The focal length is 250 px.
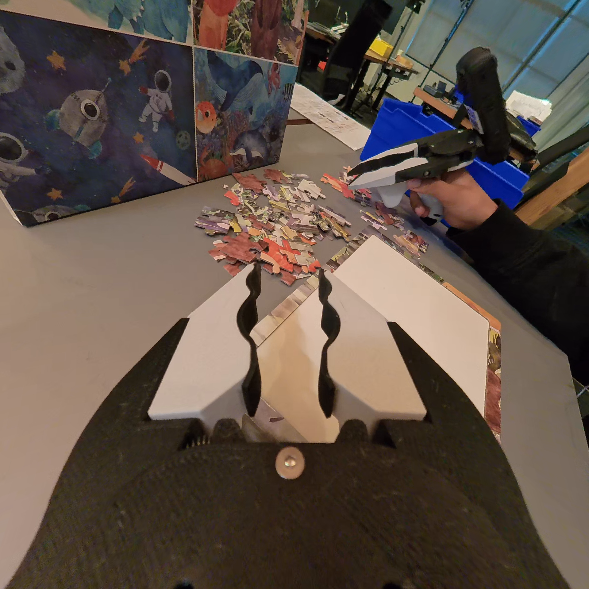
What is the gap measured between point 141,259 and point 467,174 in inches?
15.96

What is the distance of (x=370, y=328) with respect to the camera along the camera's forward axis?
0.090 metres

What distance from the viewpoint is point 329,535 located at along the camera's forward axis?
0.135 feet

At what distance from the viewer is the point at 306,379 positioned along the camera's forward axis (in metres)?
0.182

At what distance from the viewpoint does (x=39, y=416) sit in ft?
0.396

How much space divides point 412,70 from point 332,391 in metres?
5.160

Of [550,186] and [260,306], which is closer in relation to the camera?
[260,306]

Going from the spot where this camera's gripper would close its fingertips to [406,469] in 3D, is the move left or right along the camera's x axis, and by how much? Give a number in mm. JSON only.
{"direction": "right", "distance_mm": 22}

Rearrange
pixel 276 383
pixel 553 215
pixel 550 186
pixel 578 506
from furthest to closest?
1. pixel 553 215
2. pixel 550 186
3. pixel 578 506
4. pixel 276 383

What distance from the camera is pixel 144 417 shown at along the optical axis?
2.44 inches

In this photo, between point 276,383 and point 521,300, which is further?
point 521,300

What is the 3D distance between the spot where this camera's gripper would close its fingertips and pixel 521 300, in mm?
389

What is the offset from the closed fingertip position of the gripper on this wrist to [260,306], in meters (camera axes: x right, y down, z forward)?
(-0.028, 0.024, 0.054)

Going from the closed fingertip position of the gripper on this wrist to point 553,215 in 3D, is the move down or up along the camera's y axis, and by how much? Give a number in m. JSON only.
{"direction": "up", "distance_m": 0.974}

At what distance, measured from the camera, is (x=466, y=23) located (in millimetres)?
4284

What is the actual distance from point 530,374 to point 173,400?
1.239ft

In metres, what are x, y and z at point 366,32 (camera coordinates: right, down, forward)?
(0.503, -1.822, 1.720)

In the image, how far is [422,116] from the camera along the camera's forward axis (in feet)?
1.854

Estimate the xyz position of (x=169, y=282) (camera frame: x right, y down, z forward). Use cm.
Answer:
(-9.6, -0.9, 18.9)

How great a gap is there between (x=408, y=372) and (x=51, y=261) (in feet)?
0.732

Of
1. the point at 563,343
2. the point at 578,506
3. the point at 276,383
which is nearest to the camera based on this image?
the point at 276,383

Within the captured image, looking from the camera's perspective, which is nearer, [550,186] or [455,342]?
[455,342]

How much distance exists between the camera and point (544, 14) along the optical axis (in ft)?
12.922

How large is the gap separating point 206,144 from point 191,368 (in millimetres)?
259

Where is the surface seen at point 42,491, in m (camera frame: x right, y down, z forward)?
(-0.109, 0.085, 0.107)

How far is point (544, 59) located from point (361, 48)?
4914 millimetres

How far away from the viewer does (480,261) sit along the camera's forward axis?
0.383 m
